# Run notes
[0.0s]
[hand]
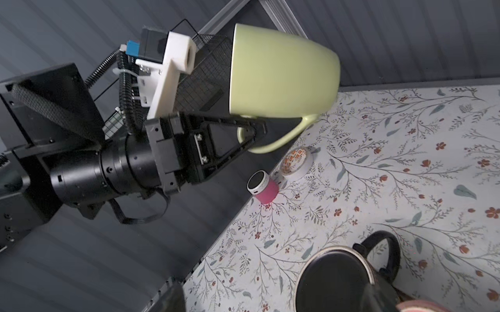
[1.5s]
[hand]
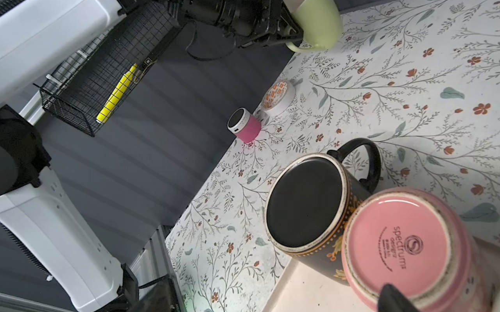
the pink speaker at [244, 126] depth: 0.617 m
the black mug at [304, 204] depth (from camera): 0.260 m
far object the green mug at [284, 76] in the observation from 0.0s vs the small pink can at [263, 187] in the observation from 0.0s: the small pink can
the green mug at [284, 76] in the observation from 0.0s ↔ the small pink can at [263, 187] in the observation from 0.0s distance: 0.441 m
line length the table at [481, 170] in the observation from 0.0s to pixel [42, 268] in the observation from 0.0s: 0.889 m
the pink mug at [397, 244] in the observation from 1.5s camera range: 0.177 m
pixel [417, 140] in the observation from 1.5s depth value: 0.326 m
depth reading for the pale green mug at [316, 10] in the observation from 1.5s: 0.408 m
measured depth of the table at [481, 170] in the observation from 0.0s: 0.359 m
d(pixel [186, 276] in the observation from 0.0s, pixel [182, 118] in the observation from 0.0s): 0.670 m
